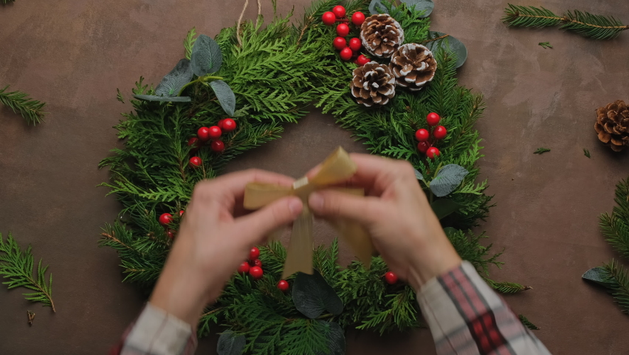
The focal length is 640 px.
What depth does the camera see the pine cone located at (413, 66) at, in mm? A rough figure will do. 612 millimetres
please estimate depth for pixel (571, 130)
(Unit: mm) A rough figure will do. 662 millimetres
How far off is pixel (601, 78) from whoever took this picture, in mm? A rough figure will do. 673 millimetres
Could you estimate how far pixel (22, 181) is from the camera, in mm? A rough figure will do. 624 millimetres
